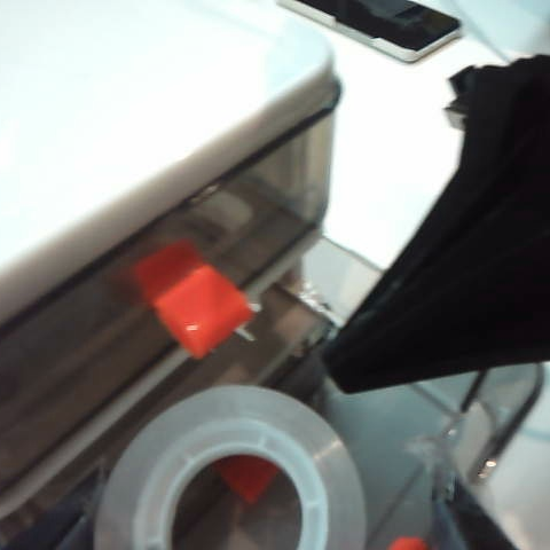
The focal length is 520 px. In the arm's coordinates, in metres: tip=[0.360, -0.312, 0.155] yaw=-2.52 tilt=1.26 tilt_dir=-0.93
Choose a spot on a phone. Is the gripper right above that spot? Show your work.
Phone: at (402, 29)
Going straight down, the gripper lands at: (272, 487)
Error right in the image ≈ 0.065 m
Error up in the image ≈ 0.422 m
Image right, in the arm's axes = (cos(yaw), sin(yaw)) = (cos(-2.52), sin(-2.52)) = (-0.813, -0.582)
Image up, in the arm's axes = (-sin(yaw), cos(yaw)) = (0.582, -0.813)
Move = error right × image right + error up × image up = 0.065 × (-0.813, -0.582) + 0.422 × (0.582, -0.813) = (0.193, -0.381) m
Target = tip + move = (0.360, -0.312) + (0.193, -0.381) = (0.553, -0.693) m
Distance to move = √(0.193² + (-0.381)²) = 0.427 m
Lined up (within 0.02 m)? 0.427 ≥ 0.02, so no
